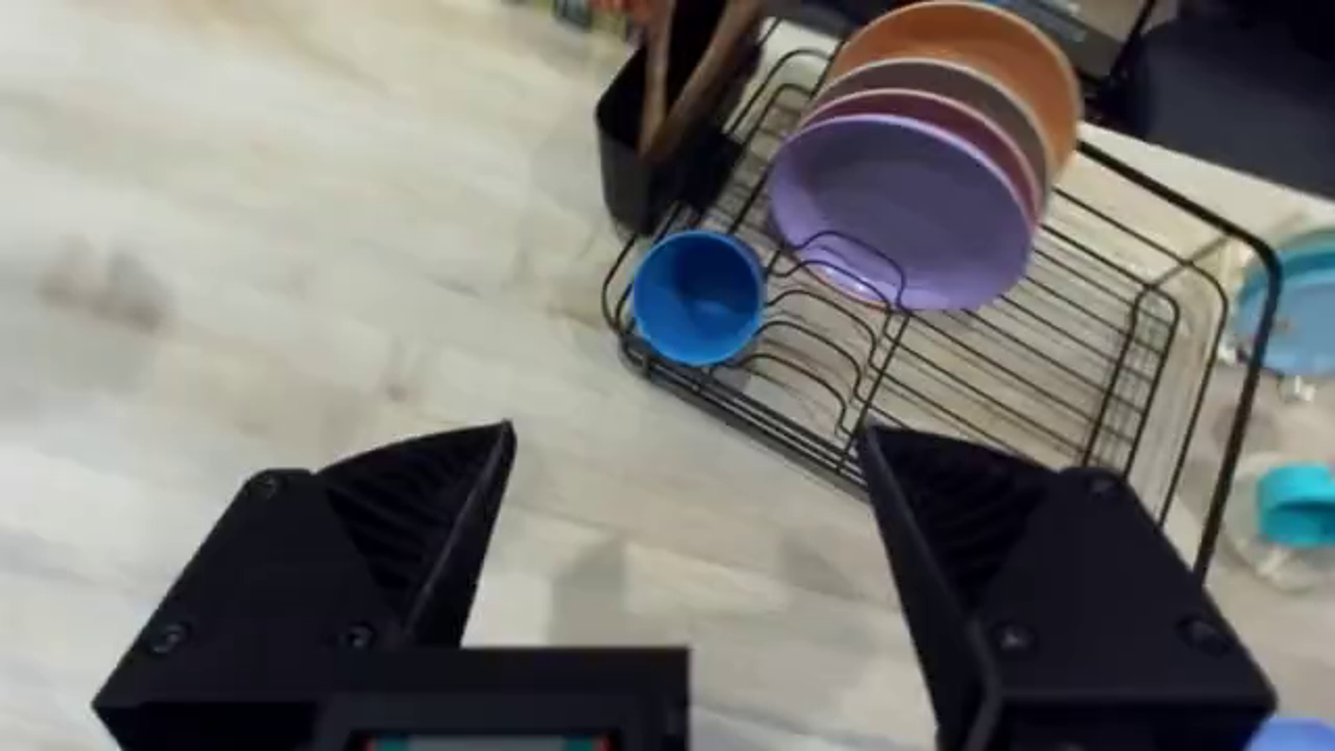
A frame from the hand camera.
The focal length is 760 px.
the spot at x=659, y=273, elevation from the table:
10.1cm
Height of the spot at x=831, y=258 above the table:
2.2cm
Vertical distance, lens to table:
52.3cm
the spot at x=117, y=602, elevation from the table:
0.0cm
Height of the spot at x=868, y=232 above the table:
5.4cm
